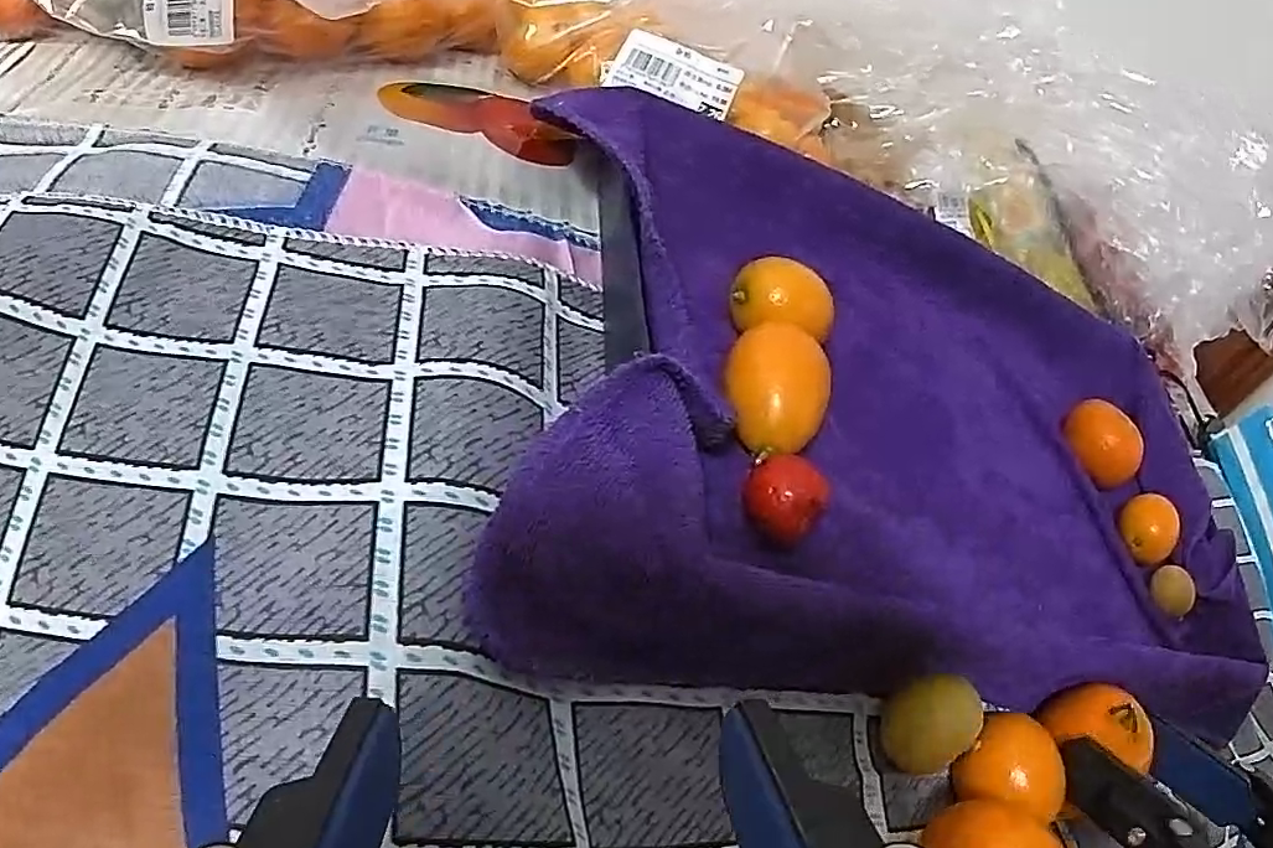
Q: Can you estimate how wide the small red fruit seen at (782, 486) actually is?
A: approx. 22mm
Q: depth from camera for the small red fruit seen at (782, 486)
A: approx. 187mm
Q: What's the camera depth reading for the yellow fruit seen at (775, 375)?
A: approx. 201mm
